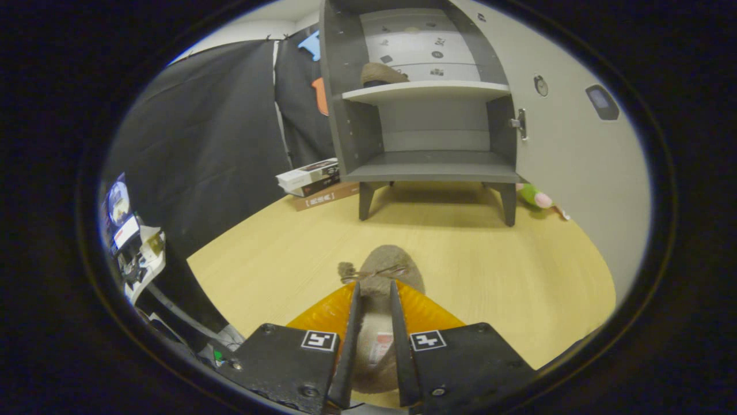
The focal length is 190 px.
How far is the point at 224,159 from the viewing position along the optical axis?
0.659 metres

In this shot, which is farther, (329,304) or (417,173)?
(417,173)

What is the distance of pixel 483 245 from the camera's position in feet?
0.935

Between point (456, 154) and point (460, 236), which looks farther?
point (456, 154)

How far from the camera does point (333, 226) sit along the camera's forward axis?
434mm

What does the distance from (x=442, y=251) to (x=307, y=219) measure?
36.4 centimetres

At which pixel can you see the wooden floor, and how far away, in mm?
[489, 266], 237 mm

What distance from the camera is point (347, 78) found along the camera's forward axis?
0.321 meters

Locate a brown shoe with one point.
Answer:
[380,268]

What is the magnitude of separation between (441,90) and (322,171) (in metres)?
0.431

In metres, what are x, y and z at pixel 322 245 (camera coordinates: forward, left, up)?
(0.366, 0.105, -0.084)

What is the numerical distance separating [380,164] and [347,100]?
195 millimetres

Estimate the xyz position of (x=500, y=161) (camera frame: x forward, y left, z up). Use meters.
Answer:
(0.343, -0.295, 0.128)

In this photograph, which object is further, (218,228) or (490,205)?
(218,228)

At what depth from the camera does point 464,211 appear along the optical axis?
403 millimetres

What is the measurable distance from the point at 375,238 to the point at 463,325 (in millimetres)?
295

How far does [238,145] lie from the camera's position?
699 millimetres

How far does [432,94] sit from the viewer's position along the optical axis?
0.340 m

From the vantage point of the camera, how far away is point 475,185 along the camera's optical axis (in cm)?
53.3
